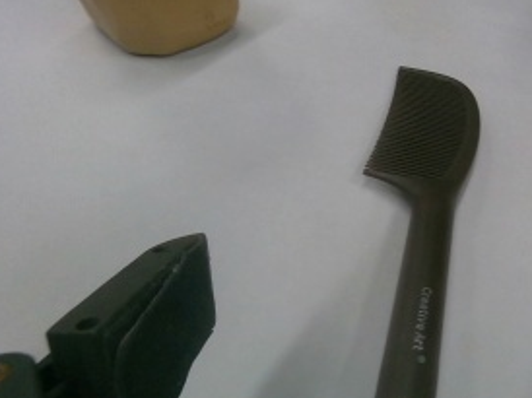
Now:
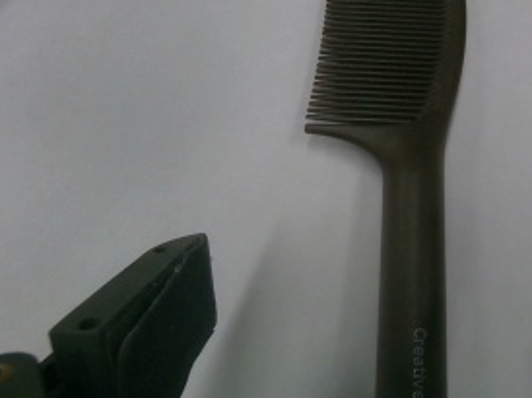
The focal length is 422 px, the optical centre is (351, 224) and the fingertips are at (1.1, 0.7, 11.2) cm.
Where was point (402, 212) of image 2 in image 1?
[423, 230]
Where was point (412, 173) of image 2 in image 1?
[431, 207]
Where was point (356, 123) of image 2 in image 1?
[398, 173]
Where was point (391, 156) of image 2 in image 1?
[418, 197]
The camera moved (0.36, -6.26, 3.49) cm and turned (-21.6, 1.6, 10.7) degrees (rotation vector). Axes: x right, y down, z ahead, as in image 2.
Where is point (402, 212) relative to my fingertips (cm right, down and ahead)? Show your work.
Match in image 1: (423, 230)
Lens distortion: small
With the camera's turn undone = (423, 230) rotated by (21.6, -1.6, -10.7) degrees = (400, 51)
Disparity in y = 51 - 212 = -161 px
Pixels from centre = 51 - 224 = -173 px
Depth = (focal length * move down - pixels from centre * move ahead) / disparity = (422 * (-6.26) - (-173) * 3.49) / (-161) = (-2641.72 - (-603.77)) / (-161) = -2037.95 / (-161) = 12.7 cm
Right of the camera = (x - centre x) * depth / focal length = (402 - 351) * 12.7 / 422 = 1.5 cm
Down from the camera = (y - centre y) * depth / focal length = (212 - 224) * 12.7 / 422 = -0.4 cm
From the fingertips = (right, down, depth) - fingertips = (1.5, -0.4, 12.7) - (1.1, 0.7, 11.2) = (0.4, -1.1, 1.5) cm
Would the fingertips close on that exact spot? no
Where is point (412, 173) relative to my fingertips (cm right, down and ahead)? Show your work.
Match in image 1: (431, 207)
Lens distortion: small
With the camera's turn undone = (431, 207) rotated by (21.6, -1.6, -10.7) degrees = (405, 23)
Disparity in y = 23 - 173 = -150 px
Pixels from centre = 23 - 224 = -201 px
Depth = (focal length * move down - pixels from centre * move ahead) / disparity = (422 * (-6.26) - (-201) * 3.49) / (-150) = (-2641.72 - (-701.49)) / (-150) = -1940.23 / (-150) = 12.9 cm
Right of the camera = (x - centre x) * depth / focal length = (412 - 351) * 12.9 / 422 = 1.9 cm
Down from the camera = (y - centre y) * depth / focal length = (173 - 224) * 12.9 / 422 = -1.6 cm
From the fingertips = (right, down, depth) - fingertips = (1.9, -1.6, 12.9) - (1.1, 0.7, 11.2) = (0.8, -2.3, 1.7) cm
Would the fingertips close on that exact spot? no
